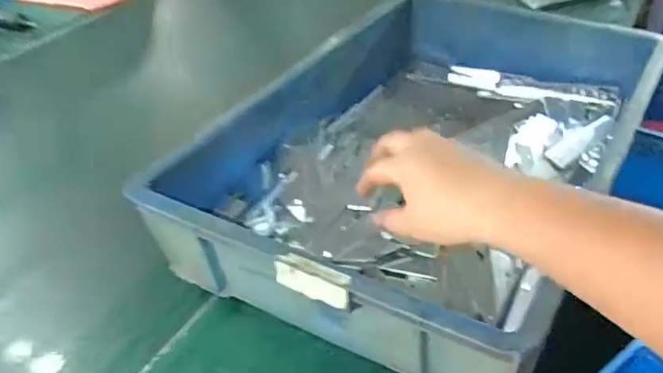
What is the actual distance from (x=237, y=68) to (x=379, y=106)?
2.335 feet

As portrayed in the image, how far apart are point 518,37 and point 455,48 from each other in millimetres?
108

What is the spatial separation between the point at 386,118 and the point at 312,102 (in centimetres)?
11.8

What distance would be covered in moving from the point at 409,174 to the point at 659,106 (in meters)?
1.493

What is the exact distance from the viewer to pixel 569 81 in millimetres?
869

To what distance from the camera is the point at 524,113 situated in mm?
836

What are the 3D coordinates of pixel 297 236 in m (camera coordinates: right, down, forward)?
(-0.032, 0.053, 0.593)

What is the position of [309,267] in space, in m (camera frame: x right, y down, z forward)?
(-0.016, 0.068, 0.465)

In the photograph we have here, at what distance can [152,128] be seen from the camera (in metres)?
1.356

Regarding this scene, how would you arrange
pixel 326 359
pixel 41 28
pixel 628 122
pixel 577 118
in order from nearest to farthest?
pixel 326 359 → pixel 628 122 → pixel 577 118 → pixel 41 28

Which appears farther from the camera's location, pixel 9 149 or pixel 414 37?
pixel 9 149

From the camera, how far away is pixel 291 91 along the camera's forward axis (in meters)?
0.743

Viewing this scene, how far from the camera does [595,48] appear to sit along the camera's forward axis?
0.830 m

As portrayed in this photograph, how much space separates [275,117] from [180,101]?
0.767m

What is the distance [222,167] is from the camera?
2.186 feet

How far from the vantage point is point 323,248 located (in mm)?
579

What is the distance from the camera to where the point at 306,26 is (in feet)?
5.014

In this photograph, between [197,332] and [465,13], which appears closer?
[197,332]

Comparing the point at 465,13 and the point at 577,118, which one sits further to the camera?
the point at 465,13

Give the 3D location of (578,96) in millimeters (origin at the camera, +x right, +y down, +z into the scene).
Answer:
(383, -139, 837)

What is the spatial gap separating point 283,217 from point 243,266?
0.068 meters

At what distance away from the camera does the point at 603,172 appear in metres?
0.552

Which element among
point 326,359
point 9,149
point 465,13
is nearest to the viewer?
point 326,359
